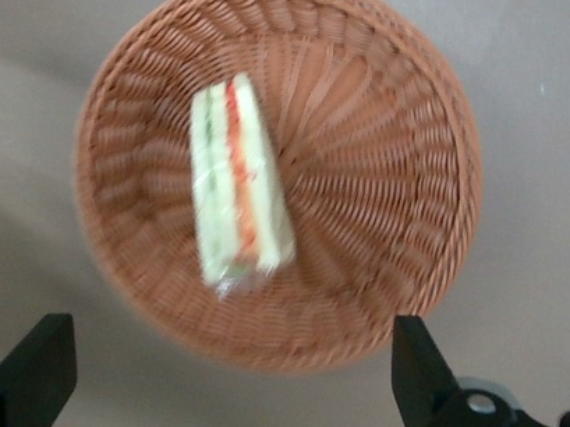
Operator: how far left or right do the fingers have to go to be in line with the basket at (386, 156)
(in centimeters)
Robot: Close to 9.6 centimeters to the right.
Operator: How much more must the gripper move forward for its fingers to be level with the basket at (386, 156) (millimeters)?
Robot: 252 millimeters.
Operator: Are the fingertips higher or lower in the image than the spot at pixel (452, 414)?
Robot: In the image, the fingertips appear higher than the spot at pixel (452, 414).
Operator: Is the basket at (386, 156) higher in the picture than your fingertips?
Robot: Yes.
